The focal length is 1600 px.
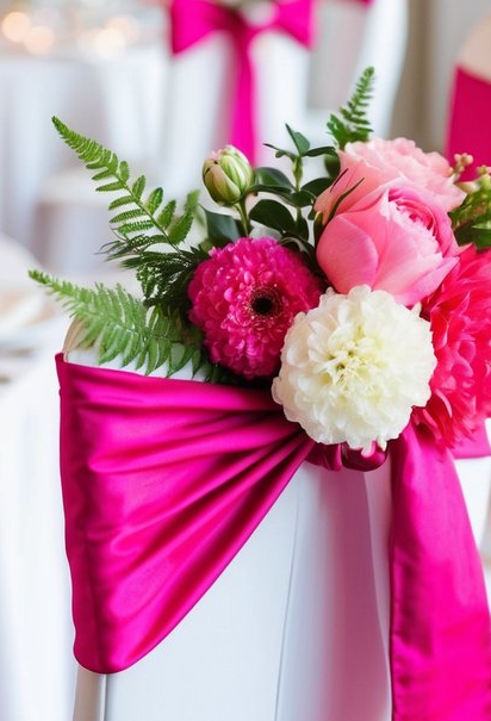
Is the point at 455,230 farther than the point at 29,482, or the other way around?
the point at 29,482

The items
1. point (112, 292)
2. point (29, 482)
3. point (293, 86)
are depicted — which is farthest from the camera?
point (293, 86)

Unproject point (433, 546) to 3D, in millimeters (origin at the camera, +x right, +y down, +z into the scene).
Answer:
(124, 123, 1068)

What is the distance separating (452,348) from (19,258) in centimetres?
145

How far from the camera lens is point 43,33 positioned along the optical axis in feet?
15.8

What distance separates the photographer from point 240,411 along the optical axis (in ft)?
3.35

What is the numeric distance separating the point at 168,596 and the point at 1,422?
774 millimetres

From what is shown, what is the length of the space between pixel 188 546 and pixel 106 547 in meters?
0.06

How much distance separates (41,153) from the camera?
4.37 meters

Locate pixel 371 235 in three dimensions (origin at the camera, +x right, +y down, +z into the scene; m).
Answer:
(0.08, -0.08, 1.01)

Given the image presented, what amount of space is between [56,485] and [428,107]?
514 cm

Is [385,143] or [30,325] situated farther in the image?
[30,325]

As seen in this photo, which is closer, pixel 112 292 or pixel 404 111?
pixel 112 292

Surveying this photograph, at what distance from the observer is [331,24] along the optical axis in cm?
546

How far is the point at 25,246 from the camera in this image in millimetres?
4423

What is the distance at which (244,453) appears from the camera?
3.38ft

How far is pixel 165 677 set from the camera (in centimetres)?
103

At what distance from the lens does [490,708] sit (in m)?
1.17

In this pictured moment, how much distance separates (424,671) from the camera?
110 cm

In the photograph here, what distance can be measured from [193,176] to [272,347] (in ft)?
10.4

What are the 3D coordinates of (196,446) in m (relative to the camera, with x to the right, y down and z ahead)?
(-0.03, 0.05, 0.99)

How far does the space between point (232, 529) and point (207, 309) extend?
0.14 metres

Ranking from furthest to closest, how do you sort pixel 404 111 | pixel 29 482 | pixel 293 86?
pixel 404 111, pixel 293 86, pixel 29 482
